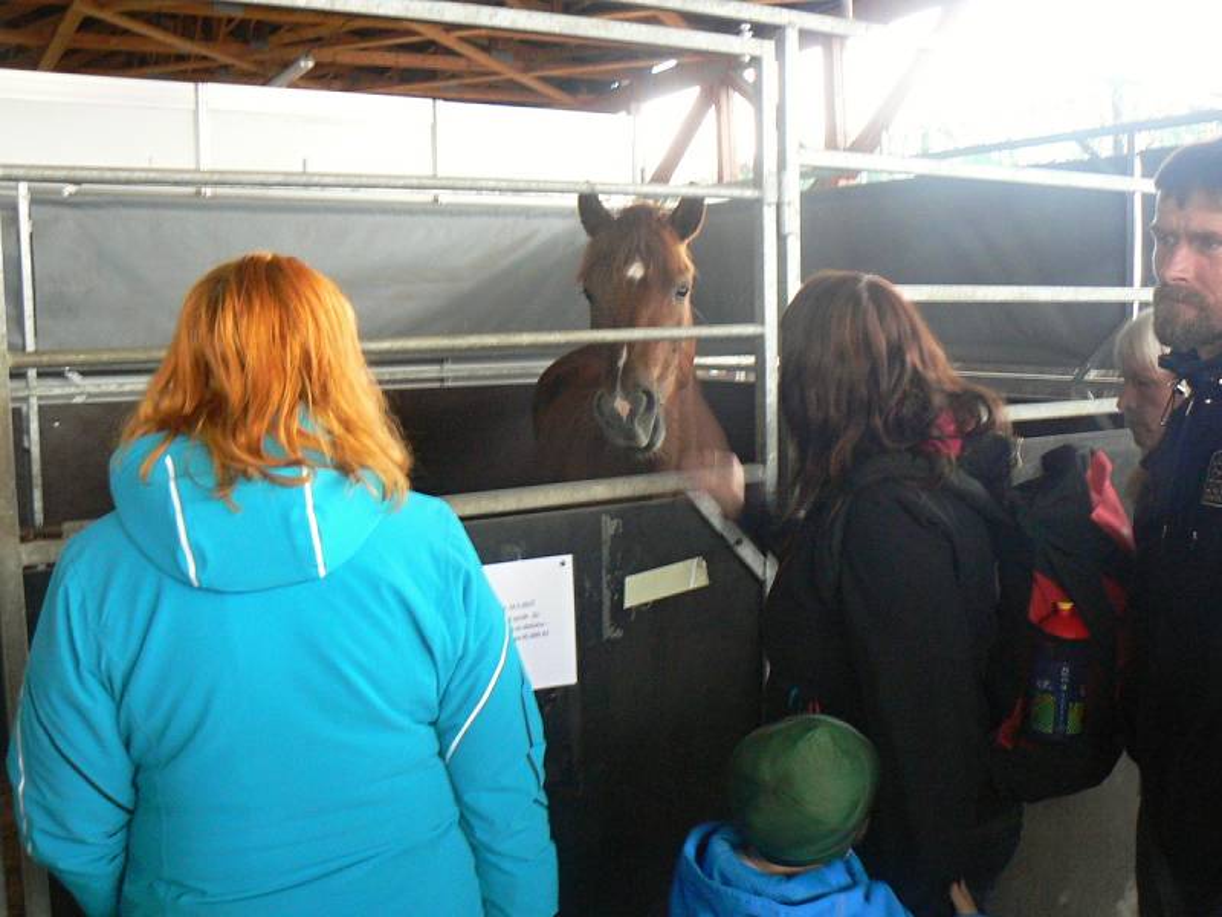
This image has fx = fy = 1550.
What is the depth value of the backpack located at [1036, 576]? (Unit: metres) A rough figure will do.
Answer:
About 2.57 m.
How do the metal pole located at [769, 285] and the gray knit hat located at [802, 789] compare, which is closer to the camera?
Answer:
The gray knit hat is the nearer one.
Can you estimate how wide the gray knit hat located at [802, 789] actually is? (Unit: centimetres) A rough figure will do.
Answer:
Looks like 21 cm.
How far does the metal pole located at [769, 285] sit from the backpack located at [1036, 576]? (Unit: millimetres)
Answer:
Roughly 756 mm in a straight line.
